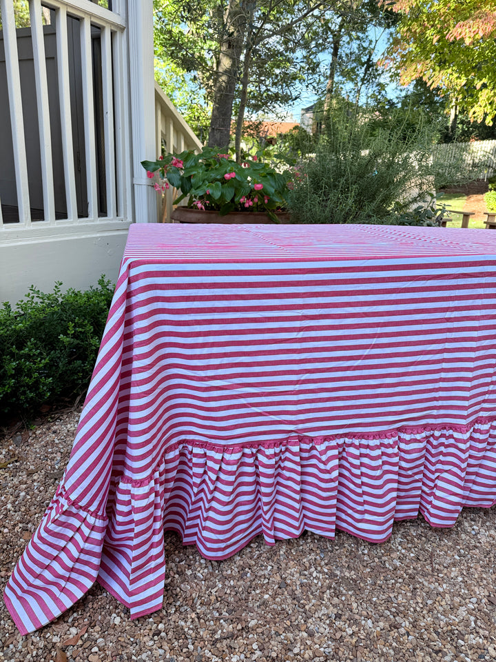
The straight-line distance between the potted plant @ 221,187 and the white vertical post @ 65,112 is 0.7 m.
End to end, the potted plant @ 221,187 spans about 0.6 m.
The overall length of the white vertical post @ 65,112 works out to 0.8 m.
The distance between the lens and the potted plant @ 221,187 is 2.5 m.
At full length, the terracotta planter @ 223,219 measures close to 0.5 m.
